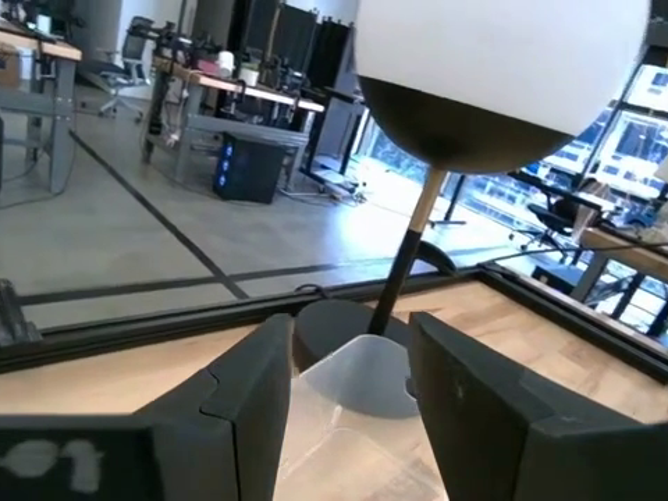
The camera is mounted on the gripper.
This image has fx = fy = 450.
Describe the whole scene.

A dark gripper points at a lamp with a rounded white and black head, standing on a light wooden tabletop with a black edge. A translucent, angular piece is visible between the gripper's fingers. Behind the table is a bright workspace with cluttered desks, office chairs, a dark computer tower with blue lights on the grey floor, and large windows.

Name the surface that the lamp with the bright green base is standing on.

The lamp's base is black, not green, and it stands on a light wooden tabletop.

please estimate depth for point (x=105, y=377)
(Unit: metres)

about 0.32 m

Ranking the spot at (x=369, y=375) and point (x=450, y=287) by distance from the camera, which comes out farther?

point (x=450, y=287)

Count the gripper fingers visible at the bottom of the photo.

Two fingers

